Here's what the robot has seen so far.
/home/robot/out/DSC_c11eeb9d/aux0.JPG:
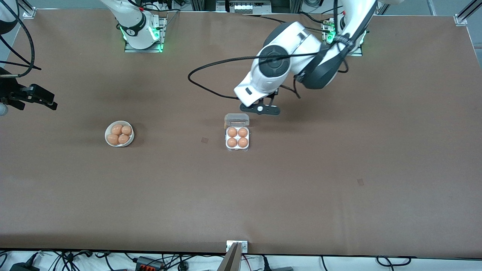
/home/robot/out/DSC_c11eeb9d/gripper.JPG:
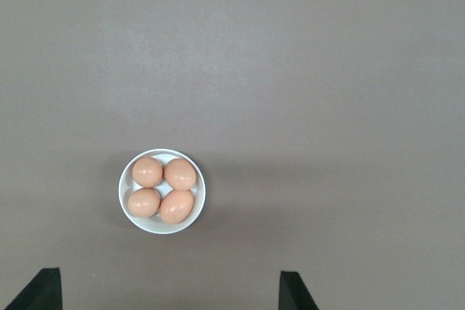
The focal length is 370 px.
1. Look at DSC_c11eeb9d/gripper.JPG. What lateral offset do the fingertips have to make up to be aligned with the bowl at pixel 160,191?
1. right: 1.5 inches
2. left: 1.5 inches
2. left: 1.5 inches
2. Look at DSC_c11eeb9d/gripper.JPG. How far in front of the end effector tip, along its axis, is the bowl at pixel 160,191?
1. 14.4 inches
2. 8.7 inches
1. 14.4 inches
